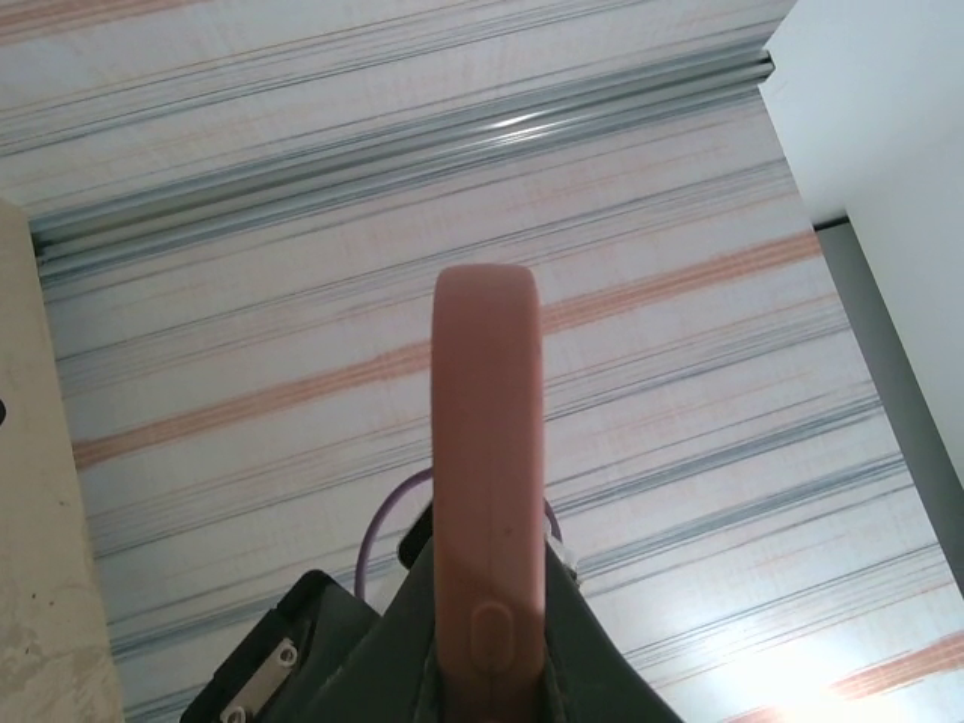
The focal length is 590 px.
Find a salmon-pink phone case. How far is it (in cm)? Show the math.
Position in the image: (487, 338)
Edge pixels: (434, 495), (543, 493)
Size in the image = √((543 - 434)² + (495 - 493)²) = 109 px
Actual size ≈ 1.3 cm
Distance from the camera = focal length · actual size / size in the image = 590 · 1.3 / 109 = 7.0 cm
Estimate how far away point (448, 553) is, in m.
0.07
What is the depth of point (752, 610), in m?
0.70
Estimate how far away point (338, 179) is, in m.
0.74
